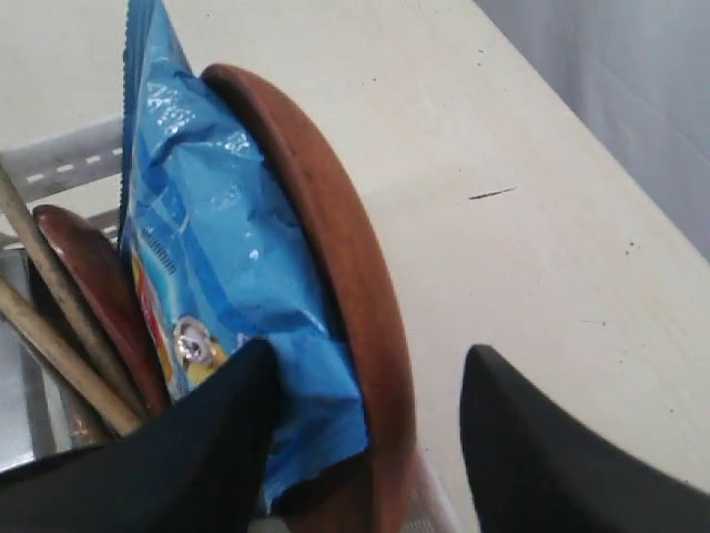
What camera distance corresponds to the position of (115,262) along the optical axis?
0.587 ft

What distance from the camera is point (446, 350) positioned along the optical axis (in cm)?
23.8

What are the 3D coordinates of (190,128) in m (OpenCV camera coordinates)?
(-0.041, -0.028, 0.136)

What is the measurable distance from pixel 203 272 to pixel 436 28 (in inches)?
10.23

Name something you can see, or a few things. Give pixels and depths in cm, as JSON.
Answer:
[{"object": "blue snack bag", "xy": [212, 222], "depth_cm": 12.9}, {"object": "brown plate", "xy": [334, 222], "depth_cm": 10.3}]

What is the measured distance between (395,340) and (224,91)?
0.262 ft

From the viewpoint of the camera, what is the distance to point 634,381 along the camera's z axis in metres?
0.23

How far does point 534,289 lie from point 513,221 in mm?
36

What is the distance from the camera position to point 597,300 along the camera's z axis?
0.813ft

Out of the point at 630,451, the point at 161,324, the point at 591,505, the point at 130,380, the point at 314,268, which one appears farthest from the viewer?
the point at 630,451

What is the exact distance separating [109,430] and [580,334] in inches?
7.43

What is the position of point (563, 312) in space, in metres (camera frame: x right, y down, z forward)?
(0.093, 0.031, 0.246)

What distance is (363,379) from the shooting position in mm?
97

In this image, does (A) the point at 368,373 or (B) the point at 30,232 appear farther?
(B) the point at 30,232

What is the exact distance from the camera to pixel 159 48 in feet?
0.46

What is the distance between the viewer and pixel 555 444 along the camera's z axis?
7.8 cm

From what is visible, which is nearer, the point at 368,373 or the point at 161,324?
the point at 368,373

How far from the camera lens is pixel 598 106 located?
70.4 cm
